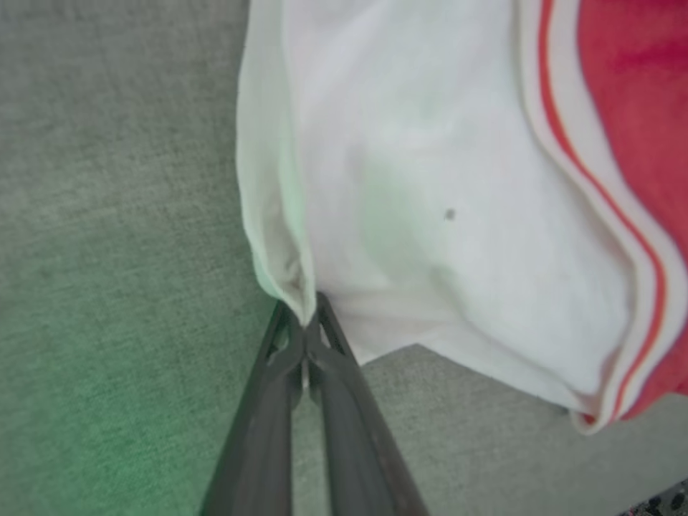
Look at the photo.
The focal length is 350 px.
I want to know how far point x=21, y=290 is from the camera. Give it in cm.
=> About 6.7 centimetres.
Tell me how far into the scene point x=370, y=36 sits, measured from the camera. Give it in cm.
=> About 8.4 centimetres.
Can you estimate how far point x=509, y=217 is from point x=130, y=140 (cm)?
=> About 10.3 centimetres.
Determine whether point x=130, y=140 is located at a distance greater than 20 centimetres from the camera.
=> No.
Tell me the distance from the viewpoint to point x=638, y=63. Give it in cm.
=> About 11.0 centimetres.
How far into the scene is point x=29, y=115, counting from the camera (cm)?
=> About 6.1 centimetres.
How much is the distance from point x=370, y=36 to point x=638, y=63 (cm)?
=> About 8.7 centimetres.
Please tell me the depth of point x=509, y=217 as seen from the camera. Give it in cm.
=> About 11.1 centimetres.
